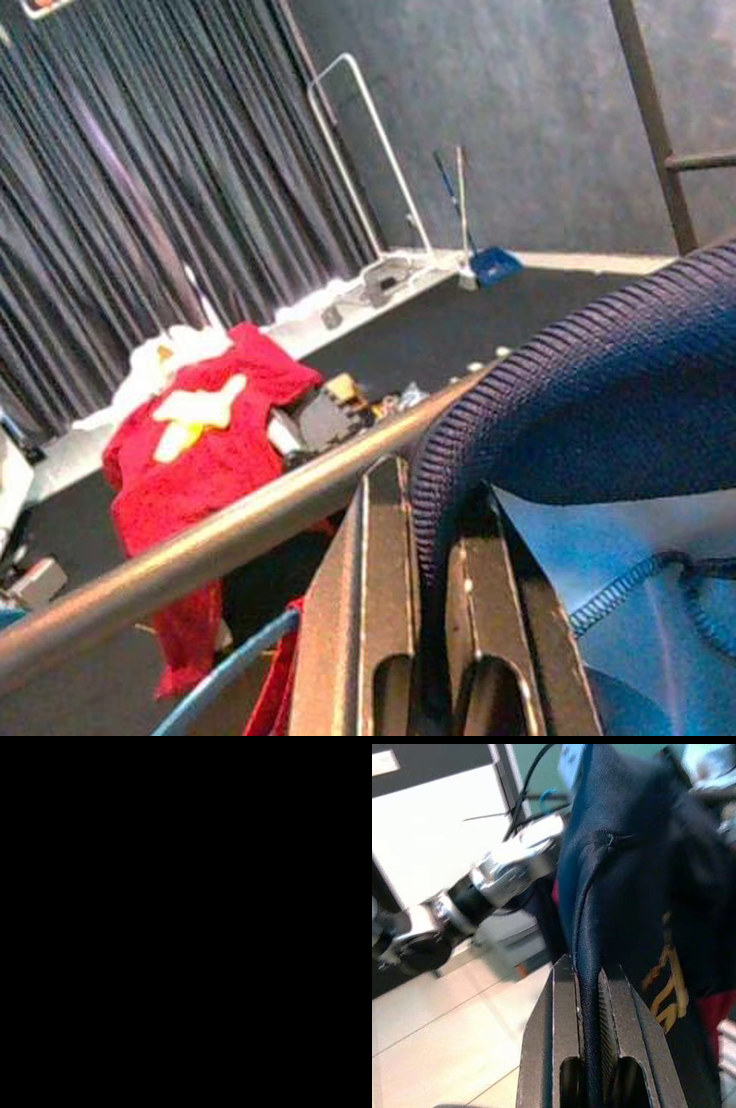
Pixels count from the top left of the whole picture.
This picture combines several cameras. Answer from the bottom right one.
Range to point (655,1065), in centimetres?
6.6 centimetres
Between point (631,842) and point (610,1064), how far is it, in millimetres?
87 millimetres
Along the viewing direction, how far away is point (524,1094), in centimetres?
6.6 centimetres
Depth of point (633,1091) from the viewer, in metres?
0.067 metres
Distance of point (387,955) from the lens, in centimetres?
34.6 centimetres
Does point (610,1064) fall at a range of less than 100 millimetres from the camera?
yes
